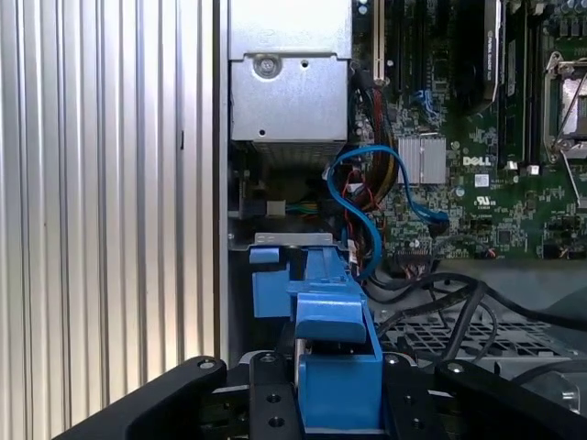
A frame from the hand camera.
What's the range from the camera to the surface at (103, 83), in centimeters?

About 35.7 centimeters

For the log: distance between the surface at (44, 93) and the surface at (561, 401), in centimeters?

About 48.8 centimeters

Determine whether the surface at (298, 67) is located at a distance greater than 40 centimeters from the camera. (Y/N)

N

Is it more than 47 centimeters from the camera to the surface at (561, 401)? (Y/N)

N

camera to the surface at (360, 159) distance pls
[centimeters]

About 30.6 centimeters

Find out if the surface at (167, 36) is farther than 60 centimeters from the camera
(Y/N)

N

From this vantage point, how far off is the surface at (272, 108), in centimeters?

About 19.4 centimeters

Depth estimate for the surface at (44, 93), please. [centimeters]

About 35.6 centimeters

